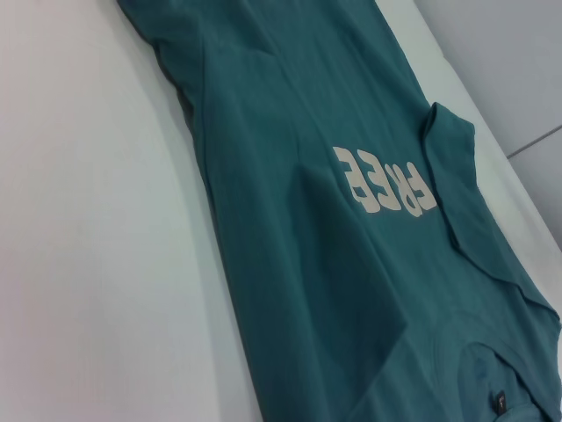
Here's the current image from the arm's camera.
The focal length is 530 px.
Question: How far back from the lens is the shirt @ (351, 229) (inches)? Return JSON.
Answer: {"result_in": 11.0}

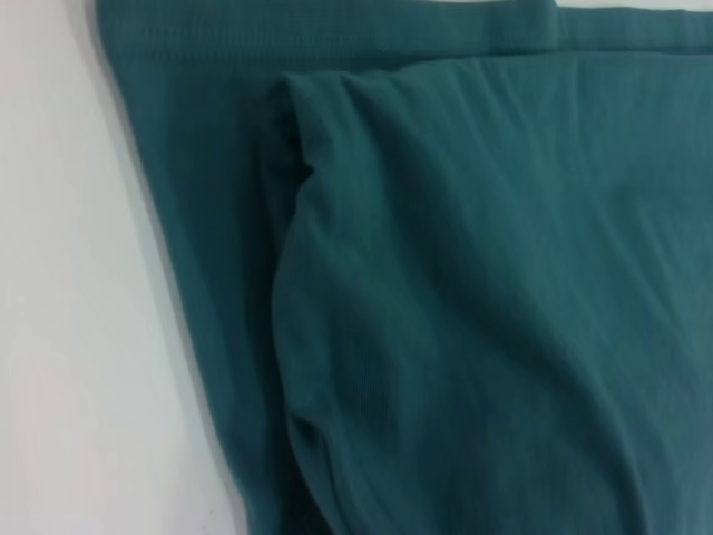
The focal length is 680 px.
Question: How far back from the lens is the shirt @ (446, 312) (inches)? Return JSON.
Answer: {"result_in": 7.7}

